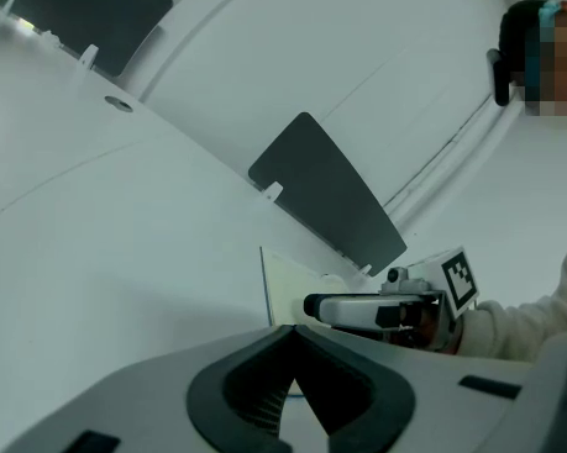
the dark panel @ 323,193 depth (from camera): 59.4 cm
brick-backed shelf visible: N
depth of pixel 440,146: 72.1 cm
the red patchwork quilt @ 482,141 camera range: not in view
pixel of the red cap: no red cap in view
